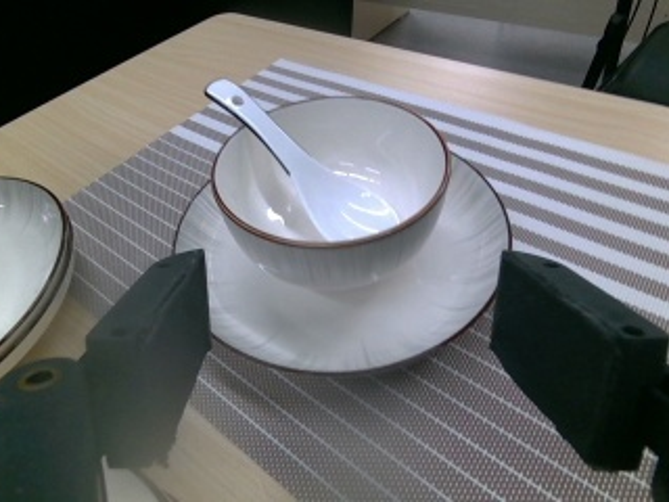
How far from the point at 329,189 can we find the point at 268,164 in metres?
0.04

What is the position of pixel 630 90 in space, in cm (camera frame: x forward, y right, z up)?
(77.1, 48.7, 26.5)

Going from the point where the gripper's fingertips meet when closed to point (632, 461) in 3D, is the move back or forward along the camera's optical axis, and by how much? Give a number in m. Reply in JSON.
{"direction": "back", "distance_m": 0.042}

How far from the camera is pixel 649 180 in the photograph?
30.0cm

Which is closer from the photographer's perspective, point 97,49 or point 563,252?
point 563,252

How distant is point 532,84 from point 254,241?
313 mm

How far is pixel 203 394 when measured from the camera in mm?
222

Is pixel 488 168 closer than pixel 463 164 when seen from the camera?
No

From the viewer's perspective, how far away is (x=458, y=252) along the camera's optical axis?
25.6cm

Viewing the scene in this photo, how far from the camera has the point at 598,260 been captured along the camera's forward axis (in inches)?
10.23

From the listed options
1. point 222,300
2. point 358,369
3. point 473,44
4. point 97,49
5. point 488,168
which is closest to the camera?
point 358,369

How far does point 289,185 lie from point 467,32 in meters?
2.00

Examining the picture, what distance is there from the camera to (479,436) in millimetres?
201

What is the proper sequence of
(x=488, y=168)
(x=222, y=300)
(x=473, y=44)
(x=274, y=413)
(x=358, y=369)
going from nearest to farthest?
(x=358, y=369) < (x=274, y=413) < (x=222, y=300) < (x=488, y=168) < (x=473, y=44)

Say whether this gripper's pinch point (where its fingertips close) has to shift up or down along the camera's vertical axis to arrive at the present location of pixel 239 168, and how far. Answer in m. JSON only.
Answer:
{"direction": "up", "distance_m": 0.051}

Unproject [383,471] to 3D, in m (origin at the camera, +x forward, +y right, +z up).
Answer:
(0.194, 0.021, -0.094)

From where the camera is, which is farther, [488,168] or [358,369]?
[488,168]

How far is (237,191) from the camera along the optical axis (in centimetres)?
24.2

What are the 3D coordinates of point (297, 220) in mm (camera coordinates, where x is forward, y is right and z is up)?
(251, -21, 17)

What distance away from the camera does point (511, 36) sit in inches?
74.03

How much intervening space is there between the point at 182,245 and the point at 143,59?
345 millimetres

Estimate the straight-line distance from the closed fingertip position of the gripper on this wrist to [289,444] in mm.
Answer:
124

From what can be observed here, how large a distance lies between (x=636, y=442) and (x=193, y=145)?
0.36 metres

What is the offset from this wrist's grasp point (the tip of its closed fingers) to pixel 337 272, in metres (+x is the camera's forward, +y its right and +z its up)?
(0.081, -0.002, -0.003)

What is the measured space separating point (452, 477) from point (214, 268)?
0.526 feet

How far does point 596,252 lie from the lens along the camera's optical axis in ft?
0.87

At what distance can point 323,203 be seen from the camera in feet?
0.80
